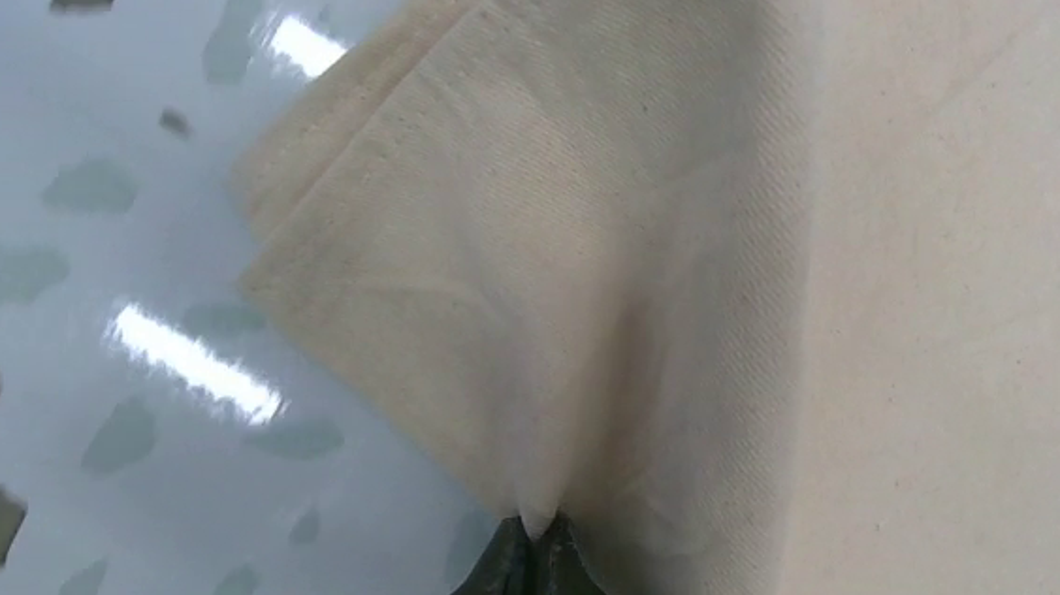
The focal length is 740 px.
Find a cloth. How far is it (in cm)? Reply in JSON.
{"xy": [530, 213], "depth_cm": 13.6}
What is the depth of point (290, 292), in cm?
13.4
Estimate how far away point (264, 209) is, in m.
0.130
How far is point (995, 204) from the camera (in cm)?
15.1
